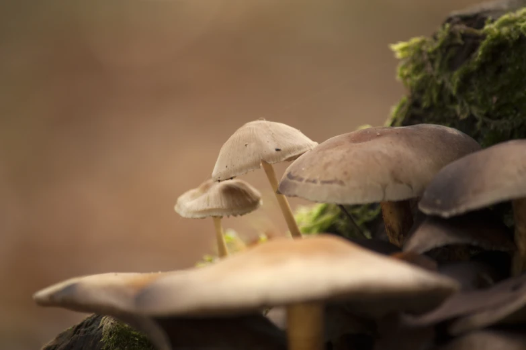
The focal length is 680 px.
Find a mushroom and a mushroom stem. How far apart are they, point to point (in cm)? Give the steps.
Mushroom: at (377, 168), depth ≈ 12.7 cm
Mushroom stem: at (281, 200), depth ≈ 16.4 cm
Offset across the image ≈ 1.9 cm
Depth offset = 16.4 - 12.7 = 3.7 cm
Total distance = √(offset across the image² + depth offset²) = √(1.9² + 3.7²) = 4.2 cm
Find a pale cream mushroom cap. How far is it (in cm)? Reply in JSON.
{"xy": [297, 280], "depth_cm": 9.4}
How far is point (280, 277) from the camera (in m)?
0.095
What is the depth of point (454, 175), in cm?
12.0
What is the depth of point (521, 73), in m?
0.175
